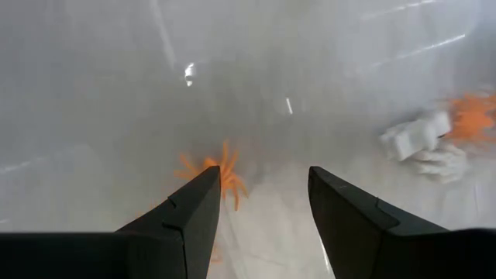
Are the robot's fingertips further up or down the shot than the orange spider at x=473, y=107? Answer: Down
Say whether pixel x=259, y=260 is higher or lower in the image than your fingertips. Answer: Lower
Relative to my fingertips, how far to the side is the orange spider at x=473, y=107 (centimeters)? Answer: Right by 10.1 cm
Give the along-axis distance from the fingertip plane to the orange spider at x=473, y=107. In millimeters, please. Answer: About 24 mm
